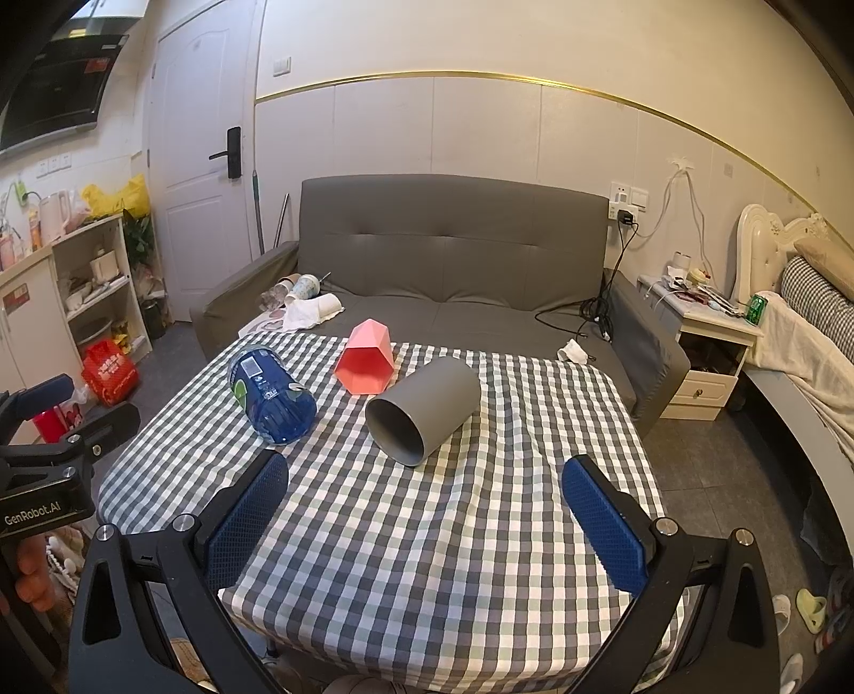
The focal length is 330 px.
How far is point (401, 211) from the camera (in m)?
1.082
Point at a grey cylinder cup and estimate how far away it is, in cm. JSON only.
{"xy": [425, 409], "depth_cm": 26.7}
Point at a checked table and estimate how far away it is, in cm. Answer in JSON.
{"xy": [459, 539], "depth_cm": 22.7}
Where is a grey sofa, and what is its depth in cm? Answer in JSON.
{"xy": [454, 251], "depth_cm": 110.2}
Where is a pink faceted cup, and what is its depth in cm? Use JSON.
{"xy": [367, 356], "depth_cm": 37.2}
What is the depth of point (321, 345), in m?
0.474
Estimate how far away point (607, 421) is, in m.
0.344
